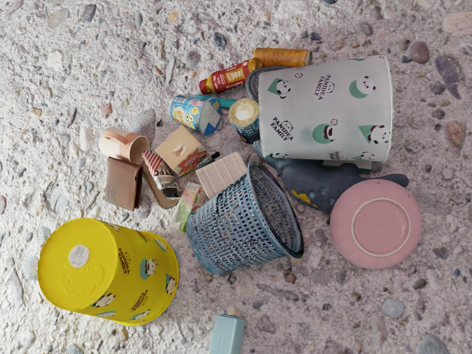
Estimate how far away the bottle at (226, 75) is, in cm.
116.5
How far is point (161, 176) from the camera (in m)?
1.111
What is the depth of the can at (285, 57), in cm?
115.4
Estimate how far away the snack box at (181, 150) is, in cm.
112.7
